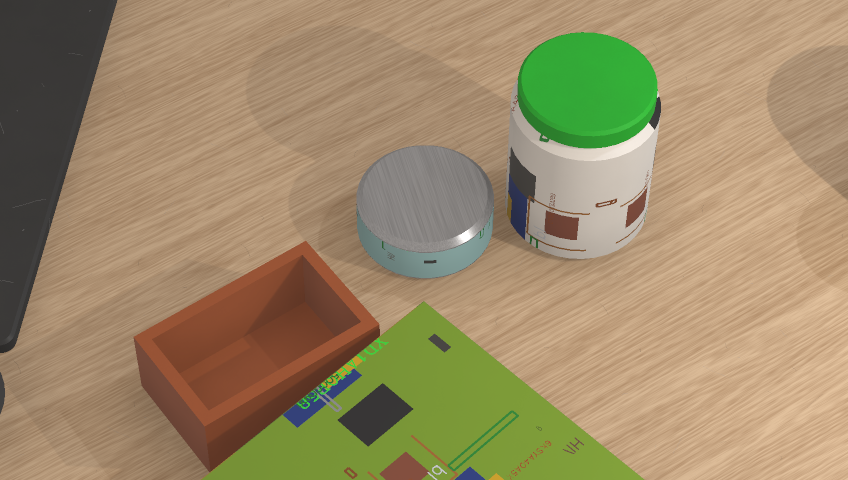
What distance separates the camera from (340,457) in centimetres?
120.6

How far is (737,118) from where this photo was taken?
56.42 inches

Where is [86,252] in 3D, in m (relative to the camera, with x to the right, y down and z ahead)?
(-0.210, 0.008, 1.361)

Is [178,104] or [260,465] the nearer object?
[260,465]

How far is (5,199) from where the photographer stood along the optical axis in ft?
4.499

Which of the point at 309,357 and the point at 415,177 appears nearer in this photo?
the point at 309,357

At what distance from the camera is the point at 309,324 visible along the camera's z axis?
1.325 m

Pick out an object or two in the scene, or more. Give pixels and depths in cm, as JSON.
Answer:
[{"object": "bin", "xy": [251, 351], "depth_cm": 131.2}, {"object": "can", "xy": [425, 211], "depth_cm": 133.8}]

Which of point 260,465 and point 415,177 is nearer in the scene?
point 260,465

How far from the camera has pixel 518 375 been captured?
4.286 feet

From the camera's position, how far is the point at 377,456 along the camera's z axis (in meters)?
1.206

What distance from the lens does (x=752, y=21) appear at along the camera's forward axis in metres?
1.487

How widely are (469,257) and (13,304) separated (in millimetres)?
278

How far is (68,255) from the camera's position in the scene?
53.53 inches

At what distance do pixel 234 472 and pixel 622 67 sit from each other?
334 mm

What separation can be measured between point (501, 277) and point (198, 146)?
0.220 meters

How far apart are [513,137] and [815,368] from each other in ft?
0.747

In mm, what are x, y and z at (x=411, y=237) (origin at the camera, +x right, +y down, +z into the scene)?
(-8, -2, 1326)
